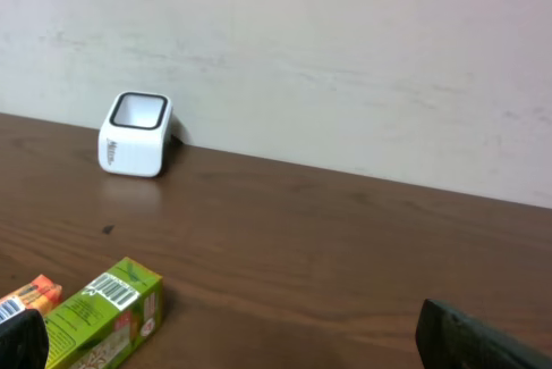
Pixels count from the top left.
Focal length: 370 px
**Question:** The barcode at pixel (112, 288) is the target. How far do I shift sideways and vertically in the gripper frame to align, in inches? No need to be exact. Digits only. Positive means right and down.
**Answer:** -3, 3

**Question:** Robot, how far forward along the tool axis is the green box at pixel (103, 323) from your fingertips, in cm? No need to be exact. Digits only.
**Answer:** 10

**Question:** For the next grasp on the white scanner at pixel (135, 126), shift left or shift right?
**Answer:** left

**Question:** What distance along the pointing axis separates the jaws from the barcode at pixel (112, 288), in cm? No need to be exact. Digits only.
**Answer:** 13

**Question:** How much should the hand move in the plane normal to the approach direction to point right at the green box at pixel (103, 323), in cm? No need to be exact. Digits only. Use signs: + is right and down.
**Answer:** -7, 9

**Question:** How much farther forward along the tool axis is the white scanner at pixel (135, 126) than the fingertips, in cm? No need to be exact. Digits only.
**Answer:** 41

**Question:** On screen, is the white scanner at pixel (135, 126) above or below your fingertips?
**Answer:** above

